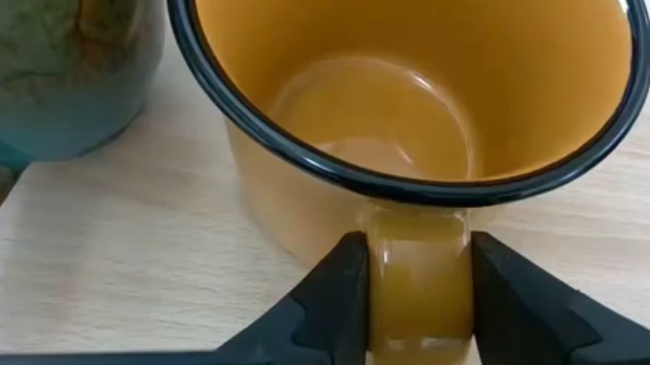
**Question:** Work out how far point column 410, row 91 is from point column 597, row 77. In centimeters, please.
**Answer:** Approximately 7.3 centimeters.

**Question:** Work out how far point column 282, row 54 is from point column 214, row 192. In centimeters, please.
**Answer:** Approximately 6.0 centimeters.

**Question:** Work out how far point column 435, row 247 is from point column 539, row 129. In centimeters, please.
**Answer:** Approximately 6.7 centimeters.

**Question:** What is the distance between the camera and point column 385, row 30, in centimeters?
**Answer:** Approximately 17.0 centimeters.

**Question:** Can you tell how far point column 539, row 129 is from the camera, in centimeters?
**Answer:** Approximately 13.5 centimeters.

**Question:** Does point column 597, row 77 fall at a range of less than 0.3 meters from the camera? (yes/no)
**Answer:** Yes.

